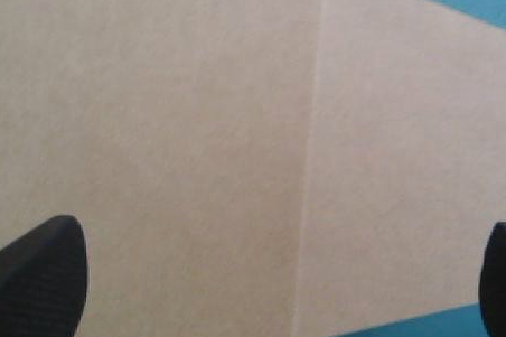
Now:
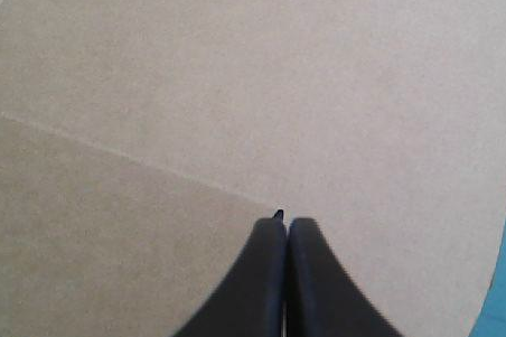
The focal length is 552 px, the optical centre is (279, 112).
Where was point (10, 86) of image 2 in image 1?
out of view
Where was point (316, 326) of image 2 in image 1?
on the gripper
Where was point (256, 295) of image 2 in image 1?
on the gripper
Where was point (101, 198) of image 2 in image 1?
out of view
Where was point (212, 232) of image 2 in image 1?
out of view
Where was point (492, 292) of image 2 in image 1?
out of view
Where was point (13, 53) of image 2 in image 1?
out of view
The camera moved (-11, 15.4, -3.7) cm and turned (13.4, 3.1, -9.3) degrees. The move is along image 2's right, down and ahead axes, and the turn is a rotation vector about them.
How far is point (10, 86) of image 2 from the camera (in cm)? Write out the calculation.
In image 1: out of view, so can't triangulate
Depth ≈ 27.9 cm
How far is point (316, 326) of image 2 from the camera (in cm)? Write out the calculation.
In image 1: it moves with the camera, so can't triangulate
Depth ≈ 7.8 cm
